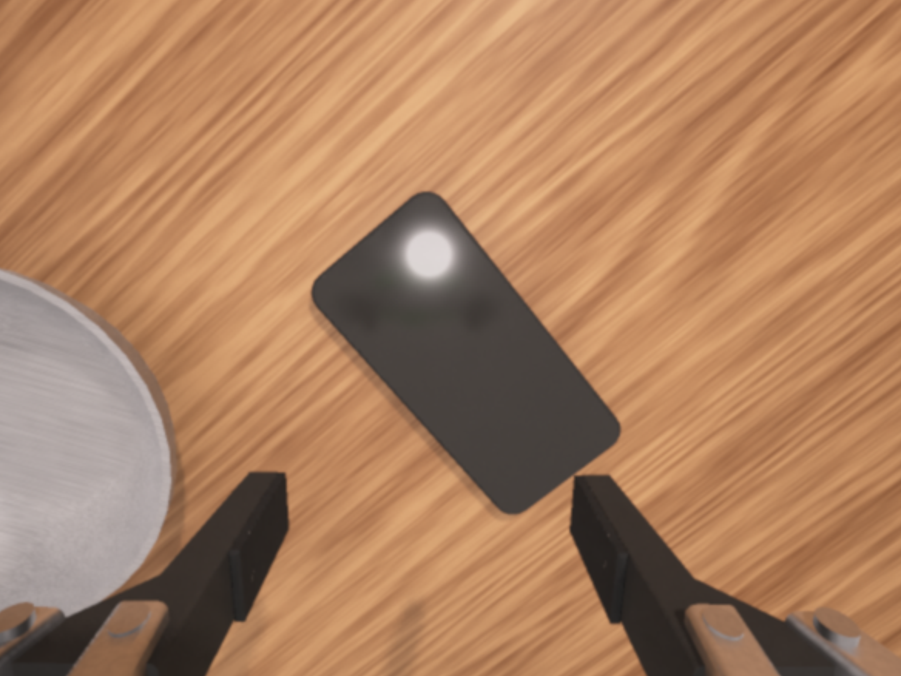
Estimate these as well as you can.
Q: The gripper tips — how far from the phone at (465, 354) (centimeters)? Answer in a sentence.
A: The distance separating the phone at (465, 354) from the fingertips is 10.0 centimeters.
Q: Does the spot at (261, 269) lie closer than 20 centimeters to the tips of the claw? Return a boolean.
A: True
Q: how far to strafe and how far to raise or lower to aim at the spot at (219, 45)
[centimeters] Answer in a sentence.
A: To aim the arm at the spot at (219, 45), jog it 8.5 centimeters to the left and 13.1 centimeters up.
